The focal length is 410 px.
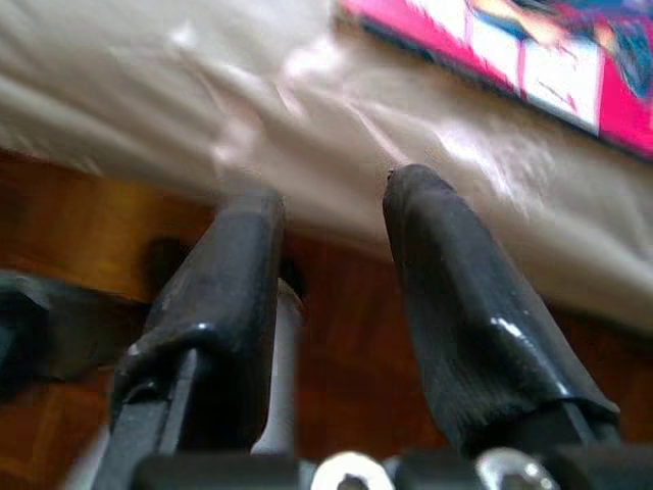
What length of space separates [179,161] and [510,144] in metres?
0.205

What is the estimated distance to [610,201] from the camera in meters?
0.225

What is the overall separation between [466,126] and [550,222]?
7.4 cm

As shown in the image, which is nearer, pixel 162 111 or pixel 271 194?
pixel 271 194

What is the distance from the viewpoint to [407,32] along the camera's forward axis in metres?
0.224

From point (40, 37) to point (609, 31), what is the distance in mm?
327

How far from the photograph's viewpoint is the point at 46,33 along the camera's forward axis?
242mm

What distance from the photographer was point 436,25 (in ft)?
0.731

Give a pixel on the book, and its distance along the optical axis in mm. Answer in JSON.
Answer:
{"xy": [531, 51], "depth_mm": 222}

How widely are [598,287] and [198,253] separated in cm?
26.8

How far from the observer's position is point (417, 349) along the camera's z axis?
0.075m

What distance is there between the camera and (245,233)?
6.8 cm

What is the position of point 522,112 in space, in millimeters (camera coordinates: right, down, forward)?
(114, -73, 226)

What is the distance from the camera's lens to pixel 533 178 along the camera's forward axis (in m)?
0.227

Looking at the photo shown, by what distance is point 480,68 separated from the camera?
22.1 cm

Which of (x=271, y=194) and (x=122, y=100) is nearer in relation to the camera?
(x=271, y=194)

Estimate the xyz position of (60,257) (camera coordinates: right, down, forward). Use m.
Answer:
(-0.542, 0.032, 0.848)

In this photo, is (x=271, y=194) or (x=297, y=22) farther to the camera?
(x=297, y=22)
